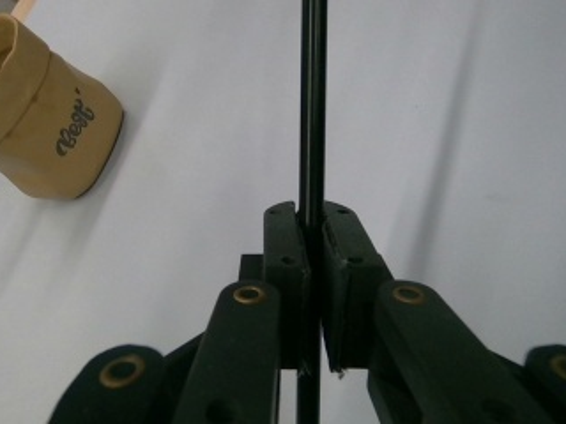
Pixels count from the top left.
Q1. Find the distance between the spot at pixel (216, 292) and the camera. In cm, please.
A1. 18.1 centimeters.

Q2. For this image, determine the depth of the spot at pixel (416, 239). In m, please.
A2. 0.155 meters.

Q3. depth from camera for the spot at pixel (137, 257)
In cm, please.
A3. 20.8 centimeters.

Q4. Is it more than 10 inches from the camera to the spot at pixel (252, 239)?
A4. No.

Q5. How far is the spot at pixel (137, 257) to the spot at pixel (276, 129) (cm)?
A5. 10.3 centimeters.

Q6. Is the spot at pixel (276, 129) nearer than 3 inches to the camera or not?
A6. No.

